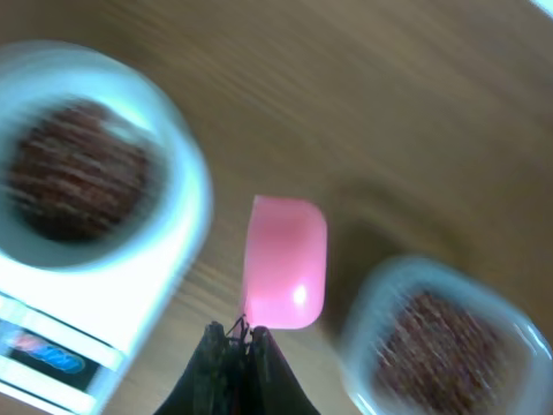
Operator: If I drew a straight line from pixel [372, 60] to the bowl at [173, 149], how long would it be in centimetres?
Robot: 21.9 cm
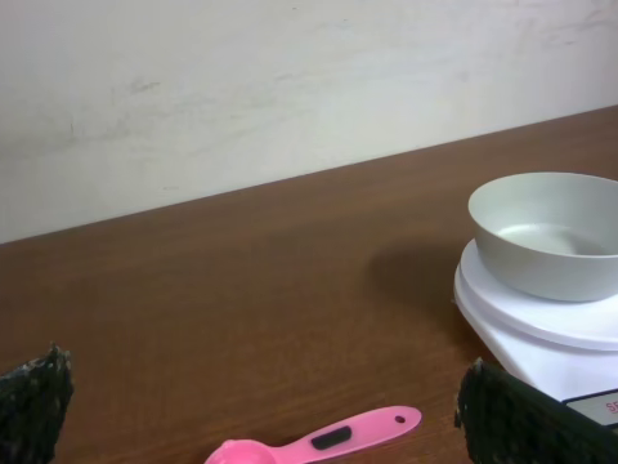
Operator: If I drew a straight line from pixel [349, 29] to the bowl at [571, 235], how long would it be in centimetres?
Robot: 38.1 cm
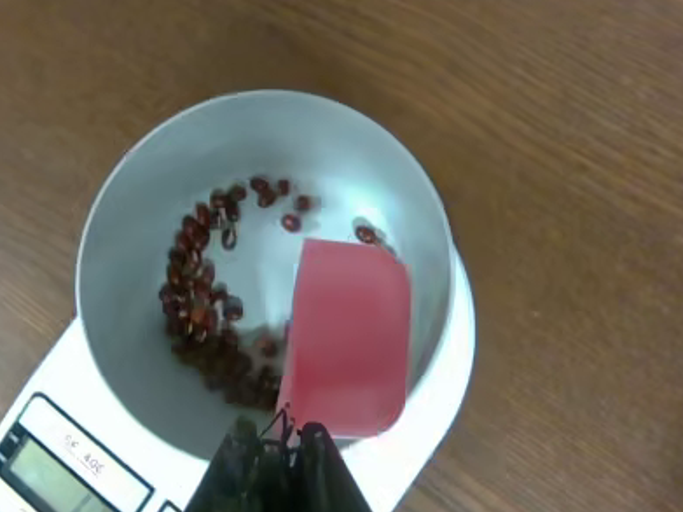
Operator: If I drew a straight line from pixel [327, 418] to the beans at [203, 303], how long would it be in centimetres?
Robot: 11.7 cm
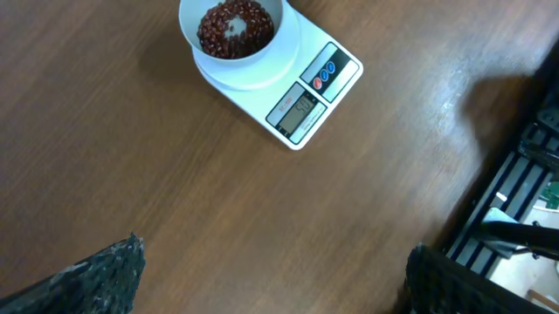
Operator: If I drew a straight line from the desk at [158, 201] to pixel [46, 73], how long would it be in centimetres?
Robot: 25.1 cm
